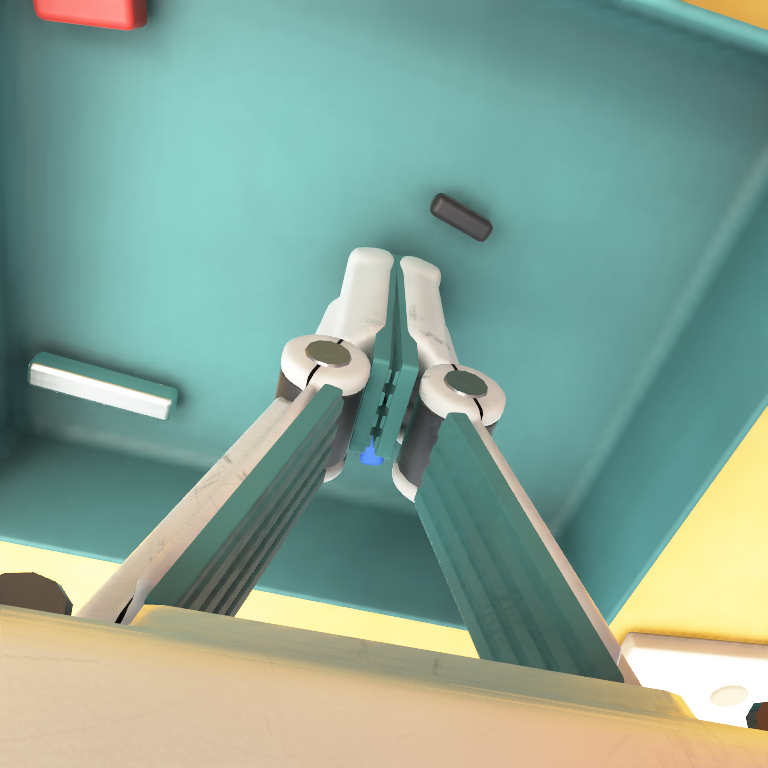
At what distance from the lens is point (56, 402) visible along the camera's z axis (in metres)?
0.218

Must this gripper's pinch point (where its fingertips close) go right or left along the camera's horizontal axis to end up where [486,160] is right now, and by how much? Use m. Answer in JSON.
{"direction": "right", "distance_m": 0.027}

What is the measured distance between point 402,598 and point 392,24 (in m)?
0.160

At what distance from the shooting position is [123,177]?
0.582ft

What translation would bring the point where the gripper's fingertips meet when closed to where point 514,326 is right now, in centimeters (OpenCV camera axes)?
(3.9, 0.0, 2.8)

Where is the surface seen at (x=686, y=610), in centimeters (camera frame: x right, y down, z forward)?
(12.5, 9.4, 27.2)

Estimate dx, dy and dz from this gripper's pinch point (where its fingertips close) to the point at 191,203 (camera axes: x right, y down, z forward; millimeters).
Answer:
(-53, -32, 9)

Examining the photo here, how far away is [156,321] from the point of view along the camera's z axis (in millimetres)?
201

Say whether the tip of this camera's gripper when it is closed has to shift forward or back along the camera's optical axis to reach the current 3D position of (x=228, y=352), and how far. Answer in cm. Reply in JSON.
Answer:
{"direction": "forward", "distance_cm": 3.5}

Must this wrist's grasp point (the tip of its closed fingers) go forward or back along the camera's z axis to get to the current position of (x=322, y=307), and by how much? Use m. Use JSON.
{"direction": "forward", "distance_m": 0.026}

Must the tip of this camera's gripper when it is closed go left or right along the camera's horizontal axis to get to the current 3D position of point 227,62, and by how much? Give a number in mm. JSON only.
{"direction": "left", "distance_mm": 39}

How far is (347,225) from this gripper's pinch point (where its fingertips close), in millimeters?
31

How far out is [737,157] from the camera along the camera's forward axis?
0.564ft

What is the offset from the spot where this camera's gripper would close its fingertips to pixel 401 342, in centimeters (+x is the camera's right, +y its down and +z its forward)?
(0.3, 0.9, -3.4)

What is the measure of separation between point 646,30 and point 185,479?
0.185m

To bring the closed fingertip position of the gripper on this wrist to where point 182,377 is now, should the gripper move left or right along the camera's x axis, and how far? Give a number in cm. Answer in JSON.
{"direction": "left", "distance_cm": 6.5}

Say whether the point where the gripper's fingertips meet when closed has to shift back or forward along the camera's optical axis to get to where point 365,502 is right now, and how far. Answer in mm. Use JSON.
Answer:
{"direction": "forward", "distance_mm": 64}

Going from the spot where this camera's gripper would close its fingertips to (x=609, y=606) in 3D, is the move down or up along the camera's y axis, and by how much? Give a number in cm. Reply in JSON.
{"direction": "down", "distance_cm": 8.5}

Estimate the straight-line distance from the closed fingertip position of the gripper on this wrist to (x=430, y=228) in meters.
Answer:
0.031

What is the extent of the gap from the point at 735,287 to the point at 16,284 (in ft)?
0.665
